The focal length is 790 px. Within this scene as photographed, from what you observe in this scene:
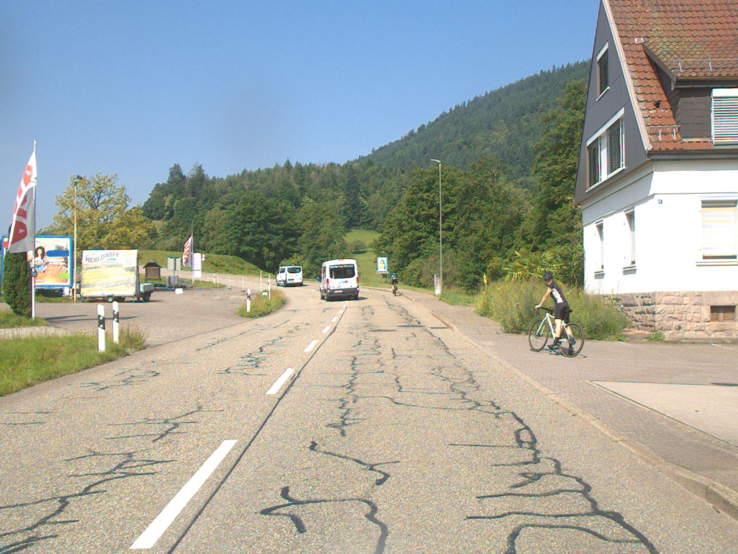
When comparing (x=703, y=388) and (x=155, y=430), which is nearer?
(x=155, y=430)

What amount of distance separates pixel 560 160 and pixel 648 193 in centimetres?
4929

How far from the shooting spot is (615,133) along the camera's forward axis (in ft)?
81.7

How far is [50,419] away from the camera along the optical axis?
8970 millimetres

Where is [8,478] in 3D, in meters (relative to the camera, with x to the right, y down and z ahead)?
(-2.88, 1.53, 6.35)

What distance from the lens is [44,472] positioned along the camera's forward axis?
6.49m

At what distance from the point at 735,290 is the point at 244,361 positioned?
46.1 feet

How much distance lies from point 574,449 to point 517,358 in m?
7.32

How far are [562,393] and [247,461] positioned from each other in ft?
16.7

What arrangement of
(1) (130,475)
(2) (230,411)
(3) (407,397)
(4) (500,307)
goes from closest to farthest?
(1) (130,475) < (2) (230,411) < (3) (407,397) < (4) (500,307)

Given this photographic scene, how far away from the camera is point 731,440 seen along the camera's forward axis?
7.23m

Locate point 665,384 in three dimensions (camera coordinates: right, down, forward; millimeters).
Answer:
(4281, 1477, 11269)

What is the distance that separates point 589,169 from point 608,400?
66.3ft

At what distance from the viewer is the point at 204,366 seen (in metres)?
13.6

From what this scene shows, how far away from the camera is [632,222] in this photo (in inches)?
961

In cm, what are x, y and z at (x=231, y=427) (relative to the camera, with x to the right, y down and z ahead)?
(-139, 146, 804)

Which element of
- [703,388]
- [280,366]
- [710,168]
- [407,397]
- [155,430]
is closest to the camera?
[155,430]

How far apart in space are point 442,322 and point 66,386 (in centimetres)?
1426

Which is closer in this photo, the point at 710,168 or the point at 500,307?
the point at 710,168

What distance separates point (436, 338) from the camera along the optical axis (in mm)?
19110

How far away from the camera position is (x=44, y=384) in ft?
39.8

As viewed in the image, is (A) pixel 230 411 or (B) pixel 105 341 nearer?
(A) pixel 230 411

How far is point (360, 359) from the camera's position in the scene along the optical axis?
14.2m
